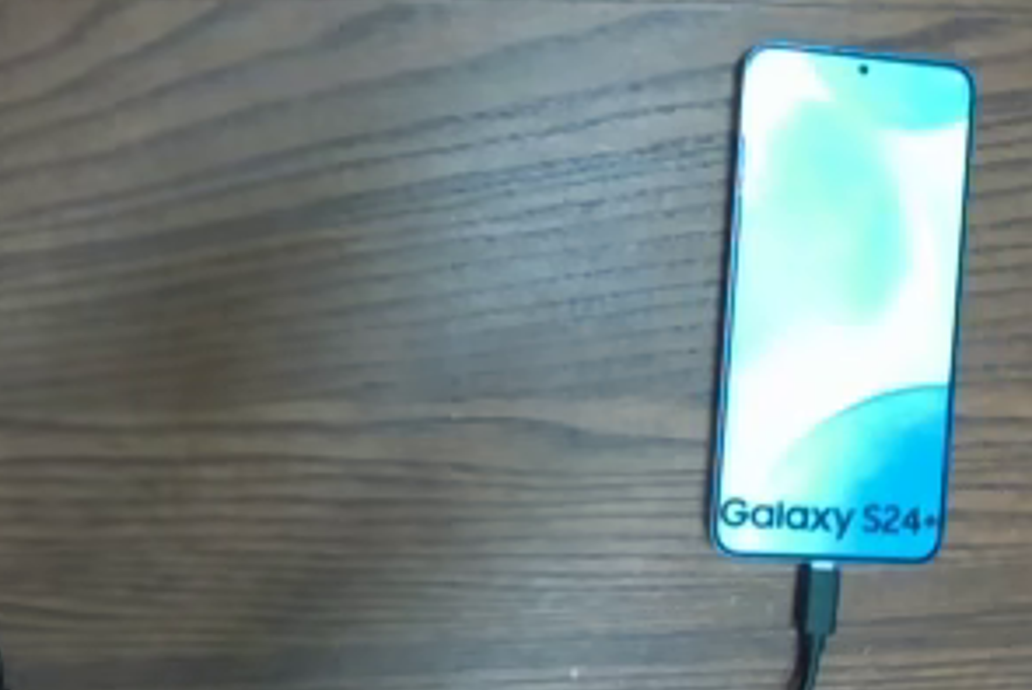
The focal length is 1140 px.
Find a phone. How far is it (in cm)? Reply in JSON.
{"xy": [855, 120], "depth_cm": 35.2}
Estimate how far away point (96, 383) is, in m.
0.329
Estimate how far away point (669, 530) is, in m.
0.353
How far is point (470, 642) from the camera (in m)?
0.345
